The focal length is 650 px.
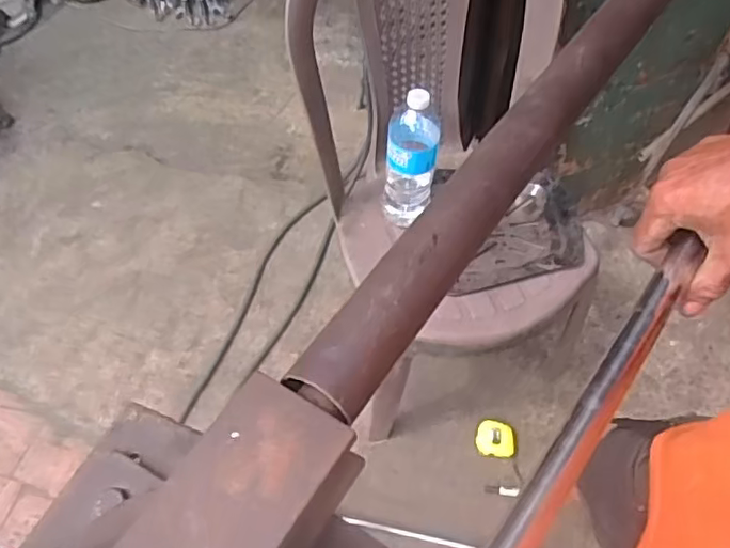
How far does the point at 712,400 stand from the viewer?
137.7 centimetres

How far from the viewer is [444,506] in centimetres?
126.3

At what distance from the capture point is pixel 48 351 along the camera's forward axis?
1.434 metres

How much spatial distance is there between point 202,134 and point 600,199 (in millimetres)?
1095

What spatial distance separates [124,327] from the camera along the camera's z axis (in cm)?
145.5

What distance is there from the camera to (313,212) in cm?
163.6

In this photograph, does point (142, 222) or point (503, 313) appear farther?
point (142, 222)

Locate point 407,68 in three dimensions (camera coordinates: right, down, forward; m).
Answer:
(0.069, -0.333, 1.047)

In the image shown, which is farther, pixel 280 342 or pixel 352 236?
pixel 280 342

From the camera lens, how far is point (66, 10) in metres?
2.129

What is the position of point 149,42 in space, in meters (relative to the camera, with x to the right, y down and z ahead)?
(-0.685, -0.738, 2.058)

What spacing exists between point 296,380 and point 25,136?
5.842 feet

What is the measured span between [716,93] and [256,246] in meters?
1.119

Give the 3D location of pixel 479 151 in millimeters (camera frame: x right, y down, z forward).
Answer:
(80, -86, 452)

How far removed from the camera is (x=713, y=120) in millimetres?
1651

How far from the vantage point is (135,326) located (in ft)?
4.789

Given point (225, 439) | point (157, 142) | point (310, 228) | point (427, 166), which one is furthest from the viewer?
point (157, 142)

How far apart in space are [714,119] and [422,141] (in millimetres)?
1055

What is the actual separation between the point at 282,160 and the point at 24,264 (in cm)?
69.9

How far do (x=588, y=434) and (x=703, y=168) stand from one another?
0.612ft

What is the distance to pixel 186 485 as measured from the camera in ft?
1.051

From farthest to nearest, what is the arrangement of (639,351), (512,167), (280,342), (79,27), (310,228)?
(79,27) → (310,228) → (280,342) → (512,167) → (639,351)

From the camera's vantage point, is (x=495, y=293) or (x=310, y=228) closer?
(x=495, y=293)
